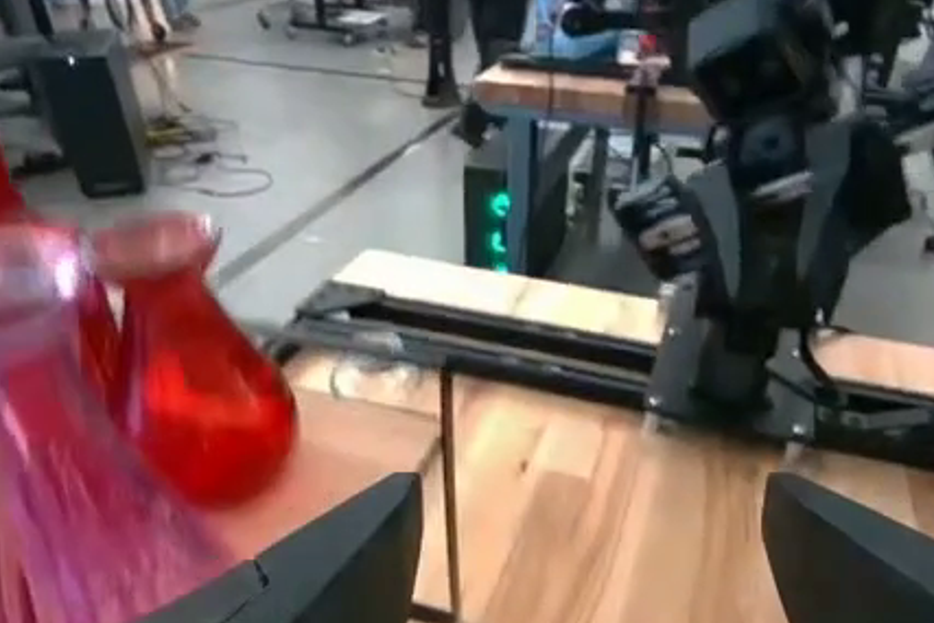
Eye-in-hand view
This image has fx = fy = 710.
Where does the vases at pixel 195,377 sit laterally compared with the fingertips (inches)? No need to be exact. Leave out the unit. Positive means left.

5

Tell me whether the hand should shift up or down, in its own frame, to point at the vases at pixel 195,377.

down

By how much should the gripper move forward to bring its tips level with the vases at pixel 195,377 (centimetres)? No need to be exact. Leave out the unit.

14

